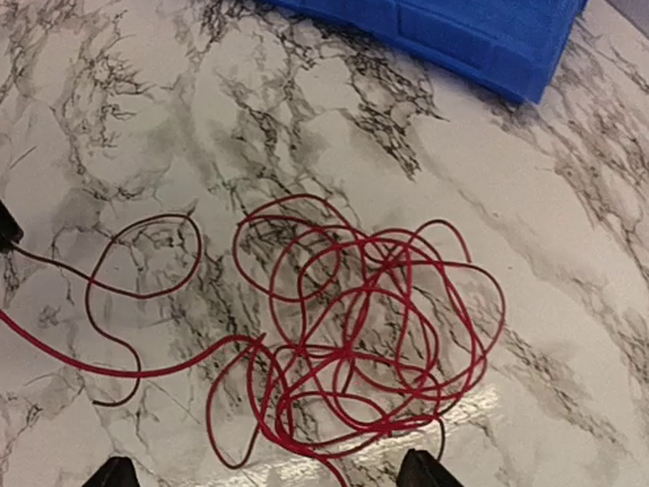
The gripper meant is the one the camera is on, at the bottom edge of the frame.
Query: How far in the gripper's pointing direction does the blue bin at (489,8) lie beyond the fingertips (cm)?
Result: 32.4
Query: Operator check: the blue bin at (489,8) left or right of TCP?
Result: right
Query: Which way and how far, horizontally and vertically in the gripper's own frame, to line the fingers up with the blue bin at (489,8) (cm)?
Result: right: 19.7; up: 13.7
